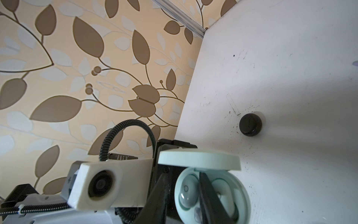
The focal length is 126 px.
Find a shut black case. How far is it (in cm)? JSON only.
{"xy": [250, 125], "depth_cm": 27.5}
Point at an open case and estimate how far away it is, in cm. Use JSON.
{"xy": [240, 195], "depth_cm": 8.1}
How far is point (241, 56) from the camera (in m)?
0.393
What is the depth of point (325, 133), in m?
0.188
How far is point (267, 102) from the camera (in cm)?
27.8
